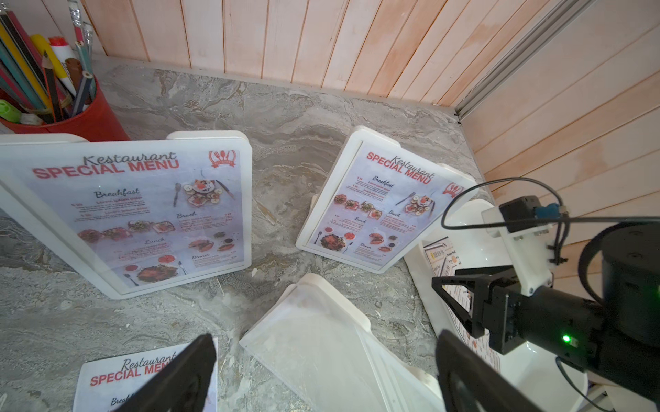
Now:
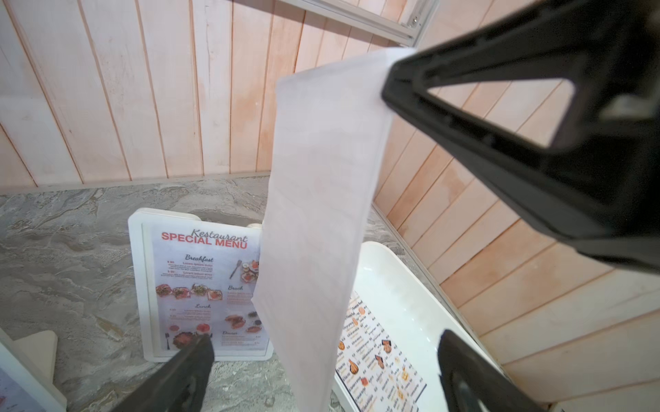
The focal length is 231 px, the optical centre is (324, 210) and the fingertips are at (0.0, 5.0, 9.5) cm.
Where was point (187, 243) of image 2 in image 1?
[383, 166]
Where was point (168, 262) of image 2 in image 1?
[358, 178]
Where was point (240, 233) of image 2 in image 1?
[431, 169]
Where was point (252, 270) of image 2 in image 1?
[418, 203]
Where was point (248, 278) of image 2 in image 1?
[409, 209]
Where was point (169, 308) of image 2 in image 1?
[335, 214]
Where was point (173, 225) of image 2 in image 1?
[382, 147]
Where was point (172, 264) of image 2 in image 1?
[359, 181]
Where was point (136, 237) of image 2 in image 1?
[350, 151]
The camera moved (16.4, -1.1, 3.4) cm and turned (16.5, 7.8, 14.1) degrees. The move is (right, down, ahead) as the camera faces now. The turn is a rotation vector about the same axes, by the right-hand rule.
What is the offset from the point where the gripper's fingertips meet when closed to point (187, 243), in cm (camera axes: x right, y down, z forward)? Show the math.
In image 1: (383, 166)
Lens distortion: small
Without the rotation = (383, 166) rotated by (-16.5, -7.8, -14.1) degrees = (346, 224)
Shift in x = 346 - 187 = 159 px
Pixels from centre = 346 - 324 = 22 px
Depth = (focal length × move right - pixels from centre × move ahead) / shift = (231 × 16.4 - 22 × 3.4) / 159 = (3788.4 - 74.8) / 159 = 3713.6 / 159 = 23.4 cm
Right of the camera ≈ -13.8 cm
Down from the camera ≈ 3.1 cm
From the fingertips = (right, down, depth) - fingertips = (-13.8, 3.1, 23.4) - (0.0, 5.0, 9.5) = (-13.8, -1.9, 13.9) cm
Is that point where the fingertips would close? no
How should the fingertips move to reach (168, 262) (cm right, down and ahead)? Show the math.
In image 1: (358, 178)
Lens distortion: small
Without the rotation = (358, 178) rotated by (-16.5, -7.8, -14.1) degrees = (326, 241)
Shift in x = 326 - 168 = 158 px
Pixels from centre = 326 - 324 = 2 px
Depth = (focal length × move right - pixels from centre × move ahead) / shift = (231 × 16.4 - 2 × 3.4) / 158 = (3788.4 - 6.8) / 158 = 3781.6 / 158 = 23.9 cm
Right of the camera ≈ -16.1 cm
Down from the camera ≈ 5.0 cm
From the fingertips = (right, down, depth) - fingertips = (-16.1, 5.0, 23.9) - (0.0, 5.0, 9.5) = (-16.1, 0.0, 14.4) cm
Is that point where the fingertips would close? no
